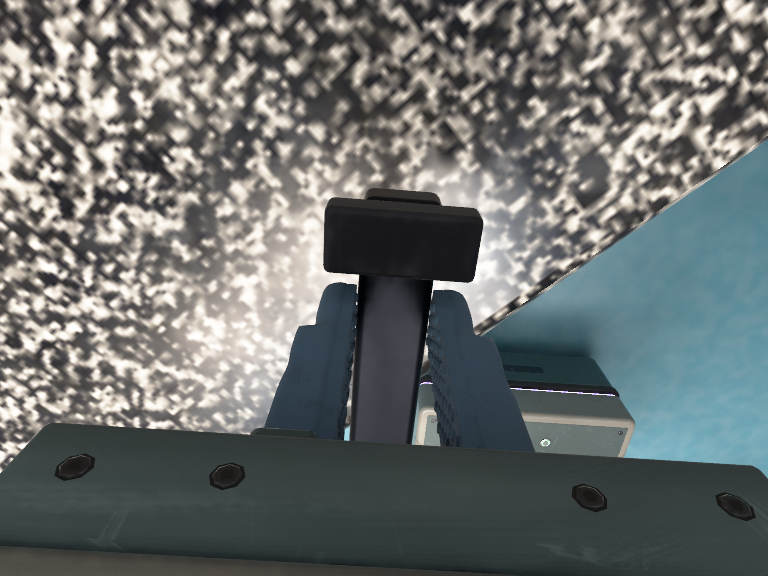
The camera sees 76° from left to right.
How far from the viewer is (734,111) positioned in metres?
0.238

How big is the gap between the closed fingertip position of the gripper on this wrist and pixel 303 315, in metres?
0.136

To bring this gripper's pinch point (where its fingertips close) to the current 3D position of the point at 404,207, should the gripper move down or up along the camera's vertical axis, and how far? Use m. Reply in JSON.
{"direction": "up", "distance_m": 0.031}

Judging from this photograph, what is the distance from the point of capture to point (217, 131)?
24.5 cm

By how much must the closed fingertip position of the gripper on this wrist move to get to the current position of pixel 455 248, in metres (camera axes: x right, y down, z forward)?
(0.017, -0.019, -0.027)

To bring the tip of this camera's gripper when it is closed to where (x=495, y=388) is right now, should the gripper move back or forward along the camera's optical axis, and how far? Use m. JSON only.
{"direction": "back", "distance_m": 0.052}

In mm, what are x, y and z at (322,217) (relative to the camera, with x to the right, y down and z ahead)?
(-33, -38, 264)

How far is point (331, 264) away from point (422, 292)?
0.108ft

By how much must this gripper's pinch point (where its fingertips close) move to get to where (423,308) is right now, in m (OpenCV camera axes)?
(0.010, -0.002, -0.004)

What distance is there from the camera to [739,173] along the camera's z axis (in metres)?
1.023

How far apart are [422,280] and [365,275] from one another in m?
0.018

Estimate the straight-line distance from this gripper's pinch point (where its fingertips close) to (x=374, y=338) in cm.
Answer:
1.1

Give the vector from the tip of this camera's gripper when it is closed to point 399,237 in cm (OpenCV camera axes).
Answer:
(0.1, -2.2, -2.8)

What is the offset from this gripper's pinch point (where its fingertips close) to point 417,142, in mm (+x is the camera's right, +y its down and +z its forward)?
(14, -81, 83)

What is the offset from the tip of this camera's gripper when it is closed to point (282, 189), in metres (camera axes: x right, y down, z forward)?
(-0.056, -0.060, 0.094)

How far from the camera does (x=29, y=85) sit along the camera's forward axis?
9.32 inches

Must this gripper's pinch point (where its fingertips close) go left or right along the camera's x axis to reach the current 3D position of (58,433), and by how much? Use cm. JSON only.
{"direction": "left", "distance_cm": 5.1}

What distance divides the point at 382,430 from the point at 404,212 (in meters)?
0.087

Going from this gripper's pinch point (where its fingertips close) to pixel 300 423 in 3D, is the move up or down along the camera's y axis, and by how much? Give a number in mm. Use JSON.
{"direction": "down", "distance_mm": 18}

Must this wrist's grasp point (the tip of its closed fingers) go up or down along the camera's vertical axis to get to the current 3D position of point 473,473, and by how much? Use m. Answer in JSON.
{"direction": "down", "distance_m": 0.019}
